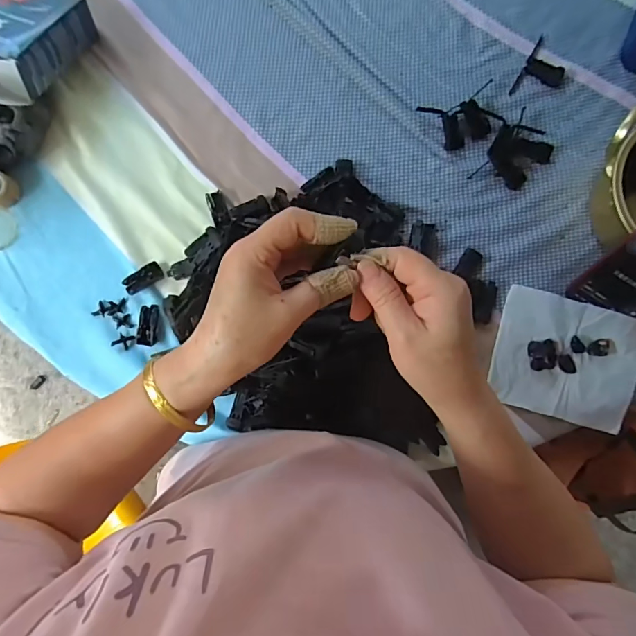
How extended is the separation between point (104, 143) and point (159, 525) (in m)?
0.494

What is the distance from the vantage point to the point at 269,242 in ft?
0.822

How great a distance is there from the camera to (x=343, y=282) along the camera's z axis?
0.267 meters

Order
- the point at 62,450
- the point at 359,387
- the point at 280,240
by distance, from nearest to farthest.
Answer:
the point at 280,240, the point at 62,450, the point at 359,387

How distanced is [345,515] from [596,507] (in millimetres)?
745

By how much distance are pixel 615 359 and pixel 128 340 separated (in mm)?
567

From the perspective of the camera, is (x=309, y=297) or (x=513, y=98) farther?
(x=513, y=98)

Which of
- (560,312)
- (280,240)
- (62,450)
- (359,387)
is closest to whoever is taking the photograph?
(280,240)

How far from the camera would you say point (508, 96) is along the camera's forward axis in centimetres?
54.4

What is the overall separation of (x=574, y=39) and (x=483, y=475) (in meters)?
0.565

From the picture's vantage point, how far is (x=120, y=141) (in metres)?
0.549

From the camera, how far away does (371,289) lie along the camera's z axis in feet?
0.887

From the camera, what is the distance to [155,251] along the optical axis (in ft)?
1.734

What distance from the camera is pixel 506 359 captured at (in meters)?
0.511

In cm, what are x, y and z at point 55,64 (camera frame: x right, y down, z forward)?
(-30.5, -29.4, 51.2)

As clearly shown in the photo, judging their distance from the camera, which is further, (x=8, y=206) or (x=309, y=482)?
(x=8, y=206)

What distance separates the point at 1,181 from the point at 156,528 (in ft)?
1.628

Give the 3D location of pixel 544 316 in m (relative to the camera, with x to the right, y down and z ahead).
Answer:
(0.264, -0.001, 0.512)

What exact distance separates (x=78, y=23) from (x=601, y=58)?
64.1cm

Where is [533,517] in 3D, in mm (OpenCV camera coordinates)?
(142, 131, 290)

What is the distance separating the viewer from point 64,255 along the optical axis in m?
0.539

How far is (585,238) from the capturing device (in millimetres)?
527

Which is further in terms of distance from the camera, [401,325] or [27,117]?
[27,117]
